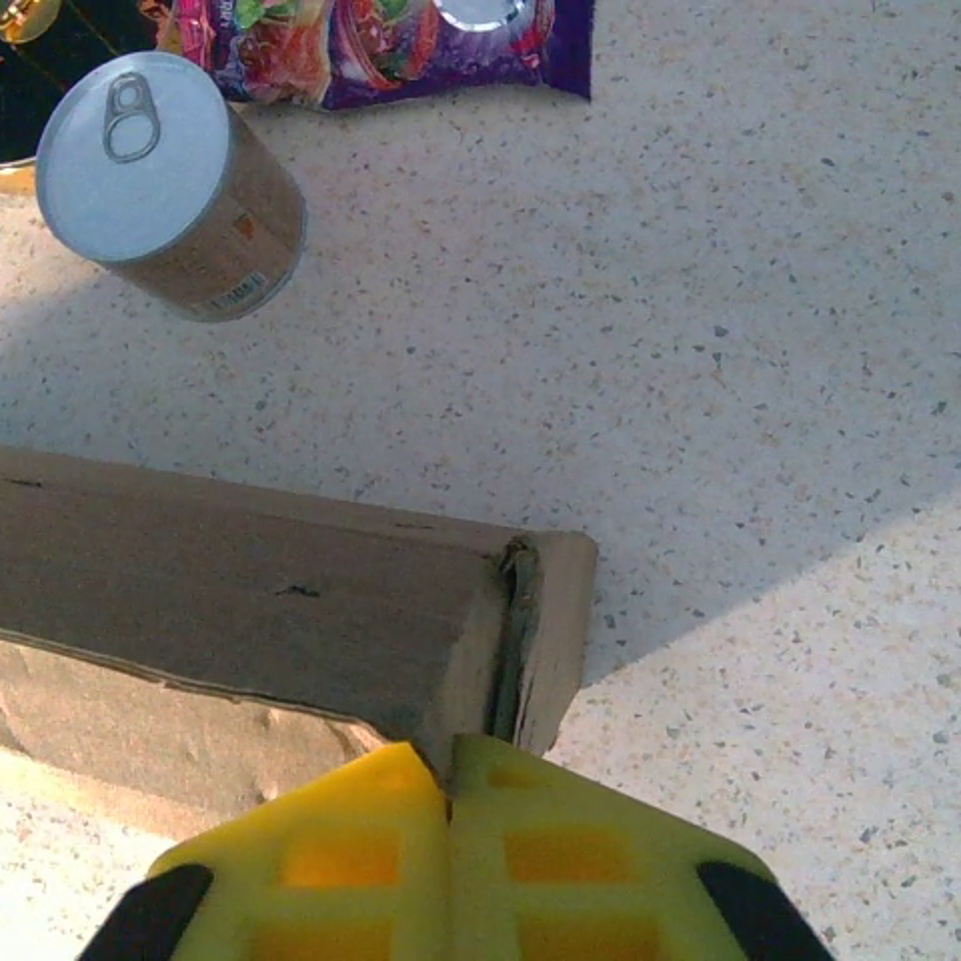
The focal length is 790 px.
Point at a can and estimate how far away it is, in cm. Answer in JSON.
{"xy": [159, 185], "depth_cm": 25.9}
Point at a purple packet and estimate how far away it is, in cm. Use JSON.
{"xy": [331, 55], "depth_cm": 29.3}
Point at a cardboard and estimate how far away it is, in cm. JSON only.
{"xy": [149, 649], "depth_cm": 8.6}
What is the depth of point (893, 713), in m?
0.238
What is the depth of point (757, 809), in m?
0.243
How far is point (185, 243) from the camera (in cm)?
25.8
